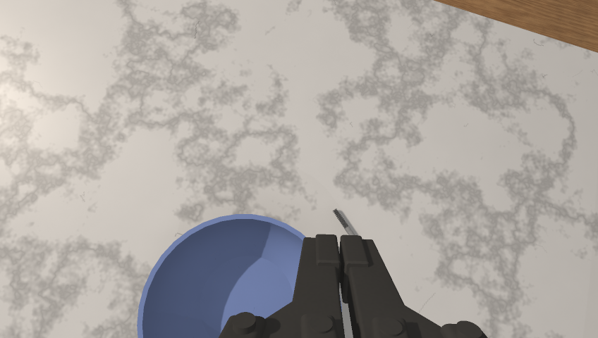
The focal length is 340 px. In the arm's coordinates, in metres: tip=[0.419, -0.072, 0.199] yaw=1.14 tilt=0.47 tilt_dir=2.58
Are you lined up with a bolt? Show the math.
Bolt: at (343, 222)
Going straight down, the gripper lands at: (310, 241)
Error right in the image ~ 0.027 m
Error up in the image ~ 0.013 m
Image right, in the arm's axes = (cos(yaw), sin(yaw)) = (cos(1.14), sin(1.14)) = (0.418, 0.909)
Image up, in the arm's axes = (-sin(yaw), cos(yaw)) = (-0.909, 0.418)
Move = error right * image right + error up * image up = 0.027 * (0.418, 0.909) + 0.013 * (-0.909, 0.418) = (-0.001, 0.030) m
Target = tip + move = (0.419, -0.072) + (-0.001, 0.030) = (0.418, -0.042) m
Length of the move = sqrt((-0.001)**2 + 0.030**2) = 0.030 m
Lined up (within 0.02 m)? 0.030 >= 0.02, so no
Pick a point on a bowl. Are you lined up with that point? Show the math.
Bowl: at (220, 277)
Going straight down, the gripper lands at: (310, 241)
Error right in the image ~ -0.059 m
Error up in the image ~ -0.027 m
Image right, in the arm's axes = (cos(yaw), sin(yaw)) = (cos(1.14), sin(1.14)) = (0.418, 0.909)
Image up, in the arm's axes = (-sin(yaw), cos(yaw)) = (-0.909, 0.418)
Move = error right * image right + error up * image up = -0.059 * (0.418, 0.909) + (-0.027) * (-0.909, 0.418) = (0.000, -0.065) m
Target = tip + move = (0.419, -0.072) + (0.000, -0.065) = (0.419, -0.137) m
Length of the move = sqrt(0.000**2 + (-0.065)**2) = 0.065 m
Lined up (within 0.02 m)? 0.065 >= 0.02, so no
